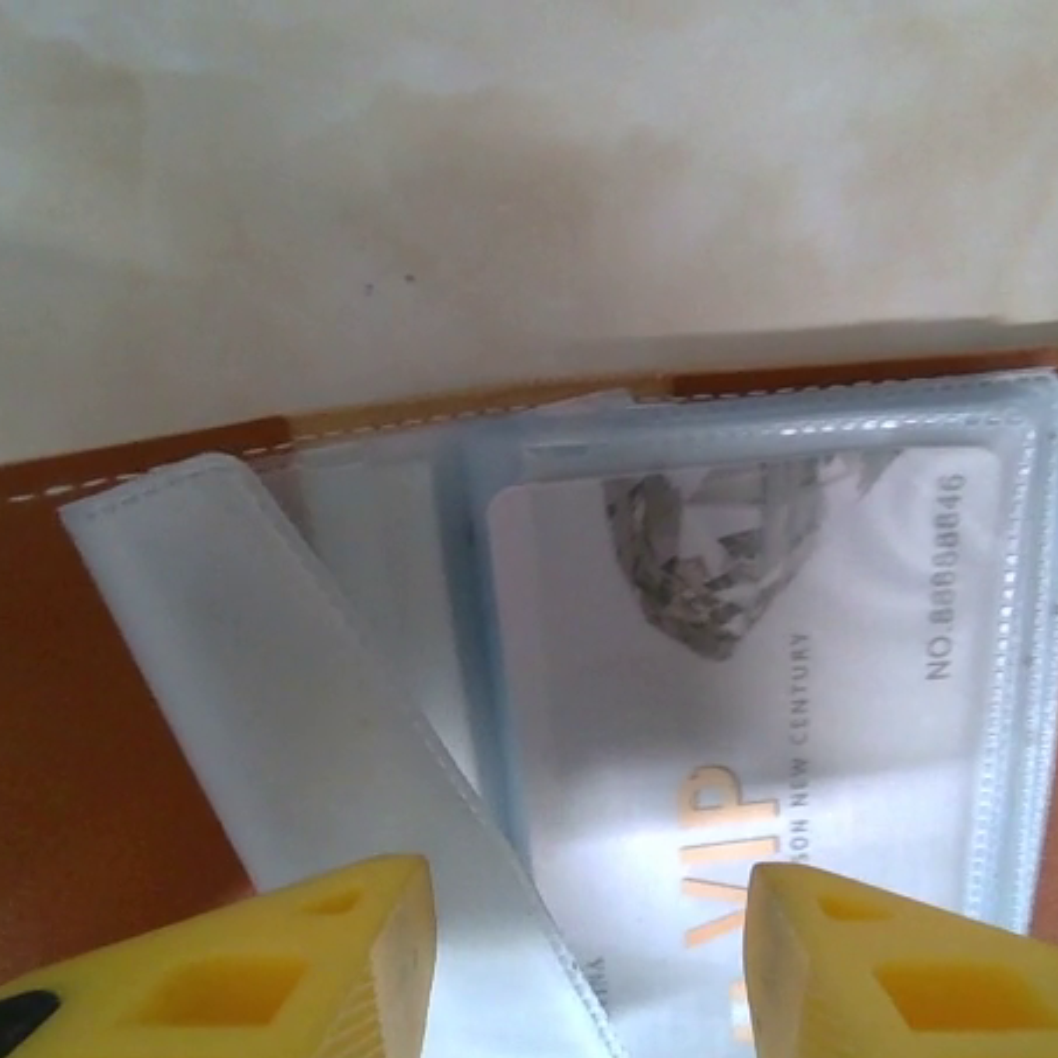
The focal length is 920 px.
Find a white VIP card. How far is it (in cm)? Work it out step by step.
Position in the image: (746, 648)
Edges: (515, 800), (977, 753)
Size in the image = sqrt((977 - 515)^2 + (800 - 753)^2) = 464 px
Physical size: about 5.6 cm
Distance from the camera = focal length * physical size / size in the image = 920 * 5.6 / 464 = 11.1 cm
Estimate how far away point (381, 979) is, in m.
0.074
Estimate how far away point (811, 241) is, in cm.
10.1
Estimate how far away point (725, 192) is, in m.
0.099
